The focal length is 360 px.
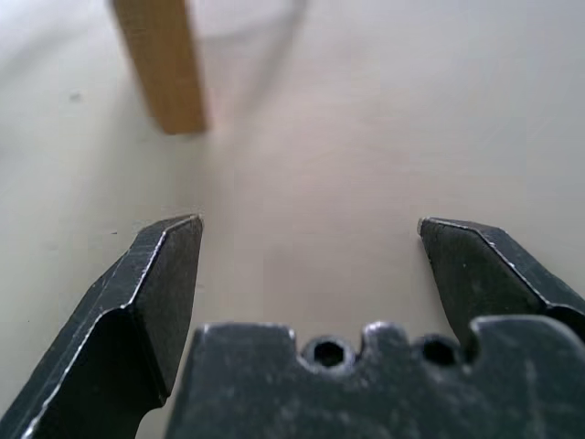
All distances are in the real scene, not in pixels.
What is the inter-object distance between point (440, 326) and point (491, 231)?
0.109ft

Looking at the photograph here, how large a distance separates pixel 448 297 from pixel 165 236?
0.07 metres

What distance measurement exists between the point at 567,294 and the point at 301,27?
0.554 ft

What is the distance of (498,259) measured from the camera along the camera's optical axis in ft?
0.23

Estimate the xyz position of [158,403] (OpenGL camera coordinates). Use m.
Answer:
(-0.025, -0.036, -0.069)

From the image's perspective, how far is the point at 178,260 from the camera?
0.08 metres

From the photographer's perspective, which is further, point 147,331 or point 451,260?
point 451,260

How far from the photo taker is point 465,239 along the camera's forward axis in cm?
8.0

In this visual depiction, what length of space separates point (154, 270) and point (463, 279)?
2.61 inches

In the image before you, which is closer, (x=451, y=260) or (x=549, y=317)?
(x=549, y=317)

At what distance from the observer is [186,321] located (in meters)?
0.08

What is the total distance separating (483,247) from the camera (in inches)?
2.88

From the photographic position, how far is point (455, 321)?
0.279ft

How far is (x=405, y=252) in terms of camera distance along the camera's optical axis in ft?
0.35

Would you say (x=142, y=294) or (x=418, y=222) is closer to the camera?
(x=142, y=294)

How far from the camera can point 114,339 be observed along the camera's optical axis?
0.191 feet

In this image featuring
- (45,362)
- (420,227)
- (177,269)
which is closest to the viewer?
(45,362)

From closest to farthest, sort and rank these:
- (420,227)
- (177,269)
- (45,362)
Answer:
(45,362), (177,269), (420,227)

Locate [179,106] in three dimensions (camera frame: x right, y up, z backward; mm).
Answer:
(-44, 46, -145)

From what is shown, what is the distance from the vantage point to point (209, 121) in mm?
159

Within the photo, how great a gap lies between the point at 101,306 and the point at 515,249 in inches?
3.03

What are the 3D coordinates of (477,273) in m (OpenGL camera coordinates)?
(0.040, -0.011, -0.075)

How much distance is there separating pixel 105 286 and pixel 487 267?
72mm
